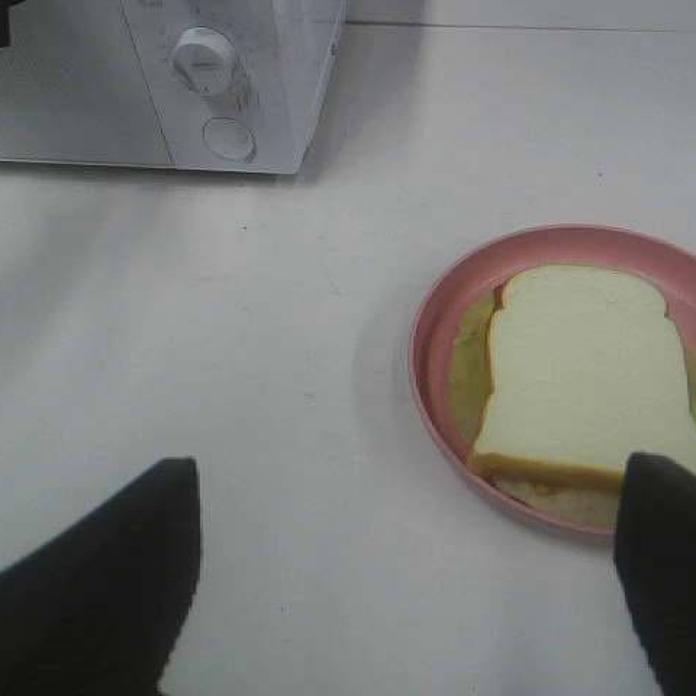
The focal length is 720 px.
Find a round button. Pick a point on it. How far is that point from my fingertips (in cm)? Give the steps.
Where the fingertips would meet: pixel (409, 507), depth ≈ 12.0 cm
Round button: pixel (226, 137), depth ≈ 50.2 cm
Ahead = object depth − fingertip depth = 50.2 − 12.0 = 38.2 cm
Right of the fingertips ≈ -12.6 cm
Down from the fingertips ≈ -15.8 cm
Distance = √(ahead² + right² + down²) = √(38.2² + (-12.6)² + (-15.8)²) = 43.2 cm
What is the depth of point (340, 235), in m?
0.507
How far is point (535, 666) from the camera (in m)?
0.327
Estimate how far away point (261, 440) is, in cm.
40.3
